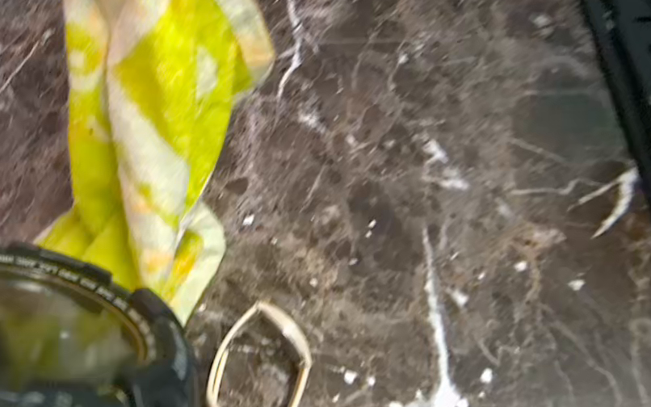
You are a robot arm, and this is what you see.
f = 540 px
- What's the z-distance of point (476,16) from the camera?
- approximately 487 mm
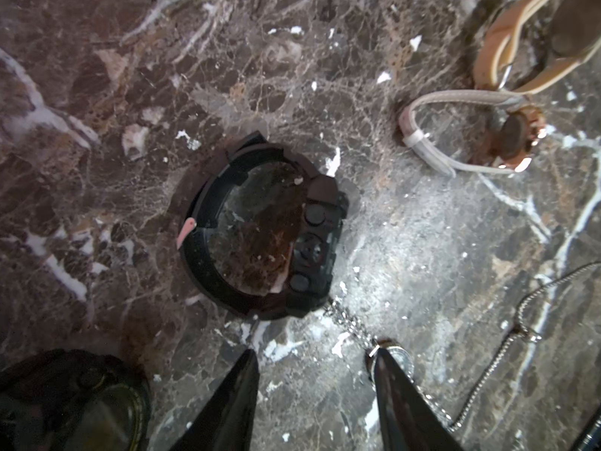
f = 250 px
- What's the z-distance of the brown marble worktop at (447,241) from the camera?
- approximately 151 mm
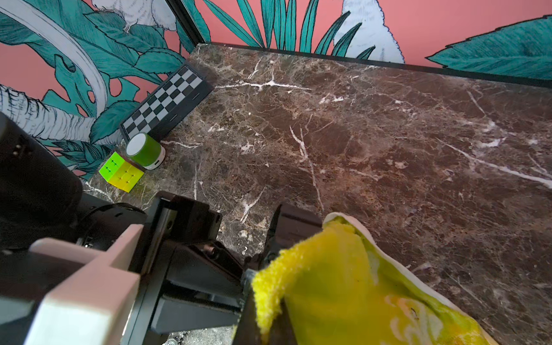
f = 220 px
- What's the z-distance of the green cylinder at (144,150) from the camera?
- approximately 446 mm
